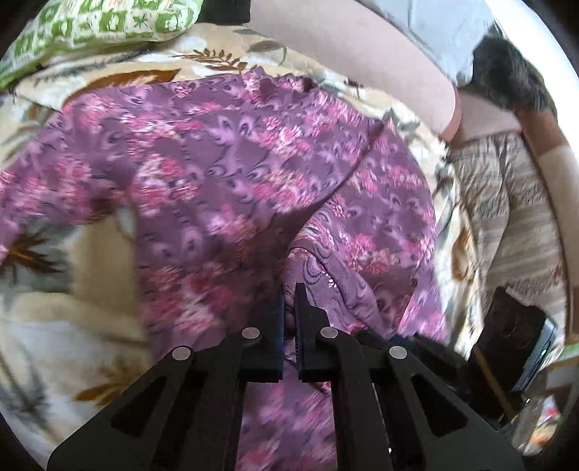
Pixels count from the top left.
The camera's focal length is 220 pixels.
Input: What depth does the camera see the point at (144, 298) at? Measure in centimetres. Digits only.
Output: 14.6
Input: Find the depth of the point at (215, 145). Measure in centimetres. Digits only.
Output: 19.6
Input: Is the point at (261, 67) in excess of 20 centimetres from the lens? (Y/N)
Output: Y.
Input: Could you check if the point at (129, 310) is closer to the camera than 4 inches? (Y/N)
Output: N.
